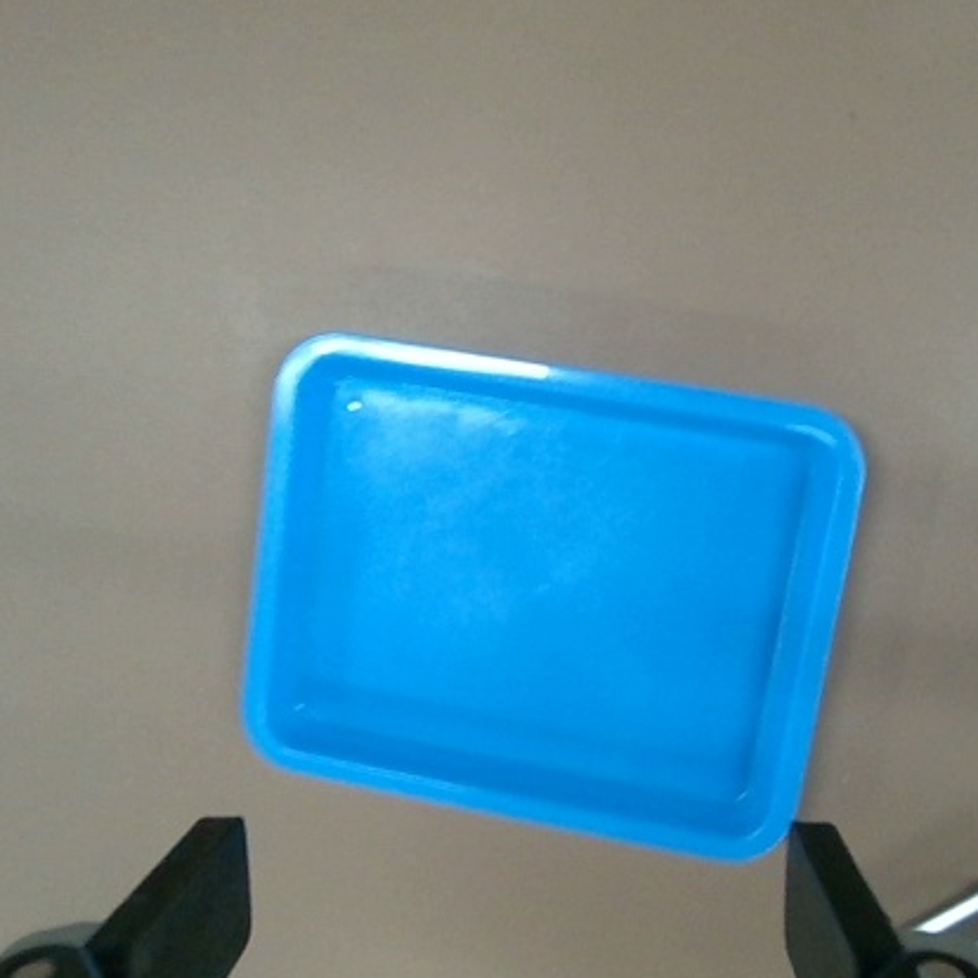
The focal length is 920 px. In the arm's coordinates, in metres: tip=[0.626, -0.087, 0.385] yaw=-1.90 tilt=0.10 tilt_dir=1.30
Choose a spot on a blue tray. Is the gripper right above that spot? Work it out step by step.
Blue tray: at (549, 591)
Spot straight below the gripper: (625, 570)
Offset right in the image ≈ -0.045 m
Offset up in the image ≈ -0.012 m
Image right, in the arm's axes = (cos(yaw), sin(yaw)) = (cos(-1.90), sin(-1.90)) = (-0.323, -0.946)
Image up, in the arm's axes = (-sin(yaw), cos(yaw)) = (0.946, -0.323)
Move = offset right × image right + offset up × image up = -0.045 × (-0.323, -0.946) + (-0.012) × (0.946, -0.323) = (0.003, 0.046) m
New position = tip + move = (0.626, -0.087) + (0.003, 0.046) = (0.629, -0.041) m
Distance to move = √(0.003² + 0.046²) = 0.046 m
Lined up (within 0.02 m)? 0.046 ≥ 0.02, so no
